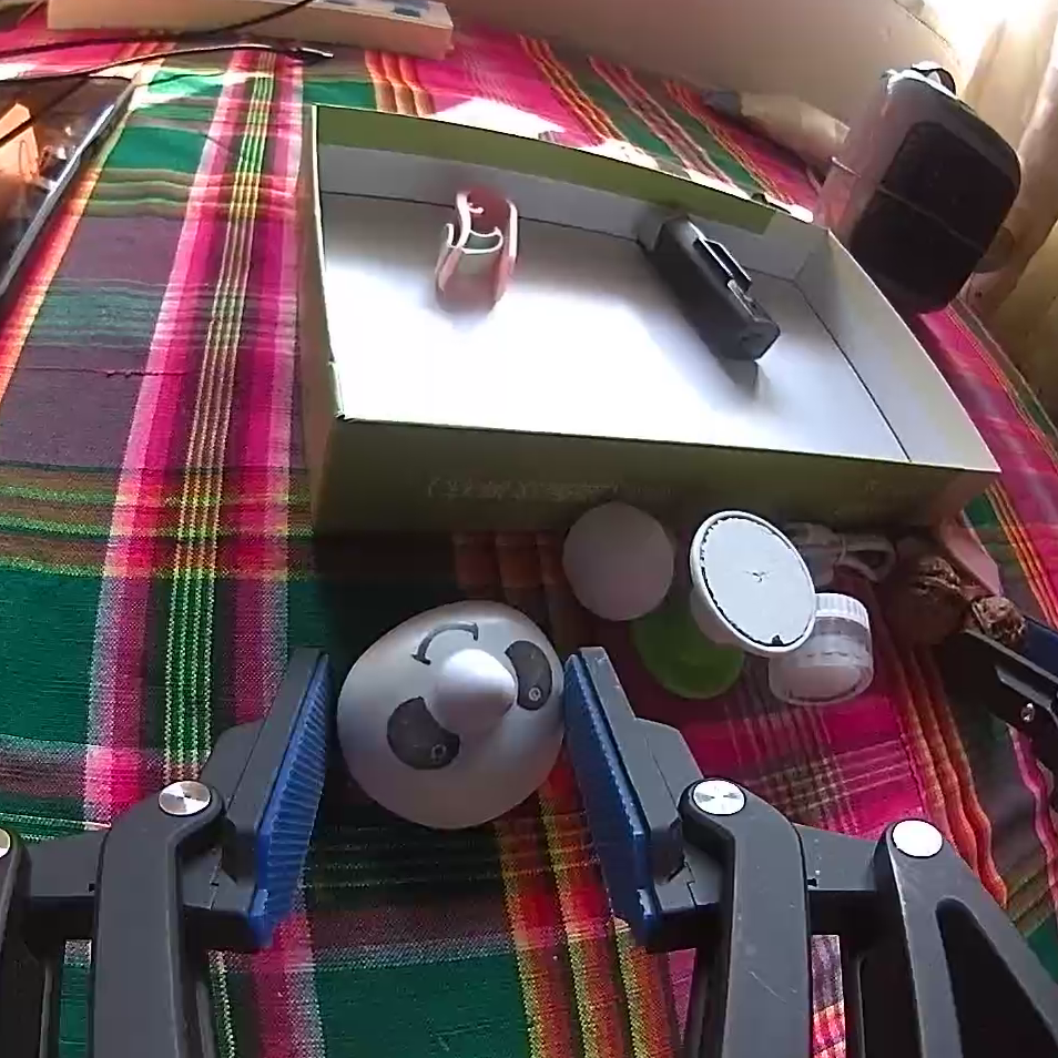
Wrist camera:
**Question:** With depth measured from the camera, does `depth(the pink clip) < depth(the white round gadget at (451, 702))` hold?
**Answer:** No

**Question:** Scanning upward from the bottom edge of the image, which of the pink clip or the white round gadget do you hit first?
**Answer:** The white round gadget

